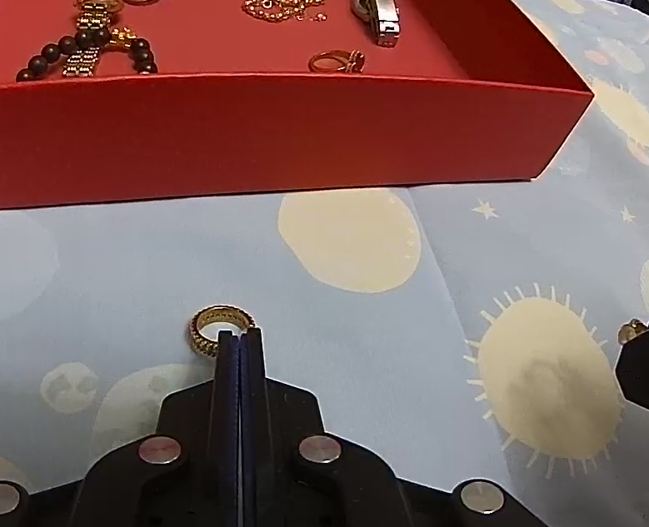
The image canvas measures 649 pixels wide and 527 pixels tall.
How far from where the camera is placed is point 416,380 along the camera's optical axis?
148 mm

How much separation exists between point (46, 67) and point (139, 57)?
38 mm

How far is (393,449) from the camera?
134 mm

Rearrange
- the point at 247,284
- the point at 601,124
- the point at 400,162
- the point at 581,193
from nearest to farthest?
1. the point at 247,284
2. the point at 400,162
3. the point at 581,193
4. the point at 601,124

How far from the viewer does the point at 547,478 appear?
140mm

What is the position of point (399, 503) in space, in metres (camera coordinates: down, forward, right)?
(0.036, 0.071, 0.012)

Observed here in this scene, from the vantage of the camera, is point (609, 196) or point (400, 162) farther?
point (609, 196)

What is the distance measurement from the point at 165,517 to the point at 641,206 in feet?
0.852

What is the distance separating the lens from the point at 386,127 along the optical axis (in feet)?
0.519

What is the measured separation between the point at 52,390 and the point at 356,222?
0.109 meters

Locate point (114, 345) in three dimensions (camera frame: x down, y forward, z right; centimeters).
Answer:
(2.3, 12.8, -5.5)

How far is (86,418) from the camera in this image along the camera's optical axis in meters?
0.115

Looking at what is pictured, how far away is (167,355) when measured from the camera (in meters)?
0.131

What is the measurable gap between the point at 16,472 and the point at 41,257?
0.063 meters

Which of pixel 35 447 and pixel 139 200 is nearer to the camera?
pixel 35 447

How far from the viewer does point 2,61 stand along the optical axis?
172mm

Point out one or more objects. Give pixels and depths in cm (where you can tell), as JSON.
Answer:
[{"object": "gold hoop earring", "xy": [214, 326]}, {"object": "red tray", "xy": [230, 152], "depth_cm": 14.8}, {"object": "watch", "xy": [380, 11], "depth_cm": 23.3}, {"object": "chain", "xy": [281, 2]}, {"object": "dark bead bracelet", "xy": [143, 56]}, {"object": "ring", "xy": [336, 62]}]

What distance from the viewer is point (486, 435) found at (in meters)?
0.144
